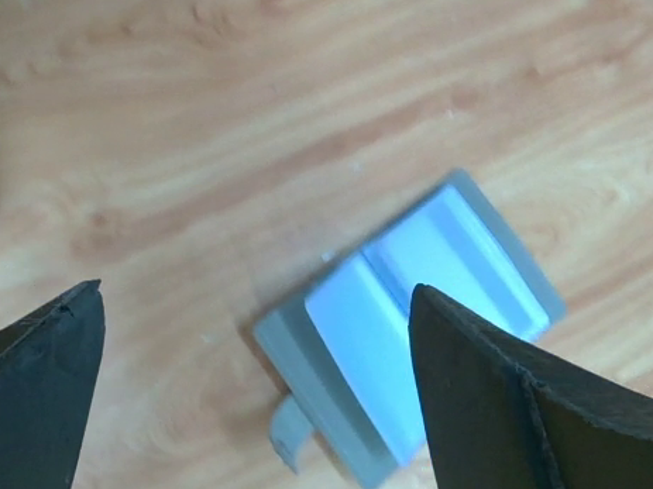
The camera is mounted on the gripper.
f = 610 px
Less than 45 cm from the camera: is that where pixel (x=24, y=27) is? Answer yes or no. Yes.
How far back from the lens is pixel (x=127, y=3), in centimeters? Pixel (x=127, y=3) sits about 33.0 cm away.
Which is farther away in this picture, pixel (x=531, y=2) or pixel (x=98, y=422)? The more distant is pixel (x=531, y=2).
Quick one: pixel (x=329, y=369) or pixel (x=515, y=90), which is farther out from the camera? Pixel (x=515, y=90) is more distant.
distance camera pixel (x=203, y=424)
In centimeters, please. I'd say 31.3 cm.
Report the point-to-point distance between pixel (x=127, y=3) and pixel (x=515, y=90). In centimeters, please. Estimated: 23.8 cm.
Between pixel (x=98, y=422) and pixel (x=531, y=2), what's the distance, in centimeters? About 35.9 cm.
